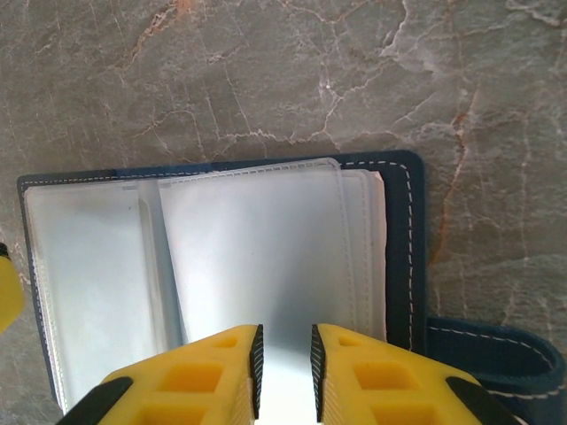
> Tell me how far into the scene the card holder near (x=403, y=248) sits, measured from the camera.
About 83 mm
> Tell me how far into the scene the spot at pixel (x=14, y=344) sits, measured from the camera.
About 176 mm
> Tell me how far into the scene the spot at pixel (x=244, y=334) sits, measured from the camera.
About 83 mm
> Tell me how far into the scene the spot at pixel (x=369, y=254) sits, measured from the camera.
About 86 mm
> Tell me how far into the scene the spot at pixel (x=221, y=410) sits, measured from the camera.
About 55 mm
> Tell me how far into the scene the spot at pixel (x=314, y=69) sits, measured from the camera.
About 90 mm
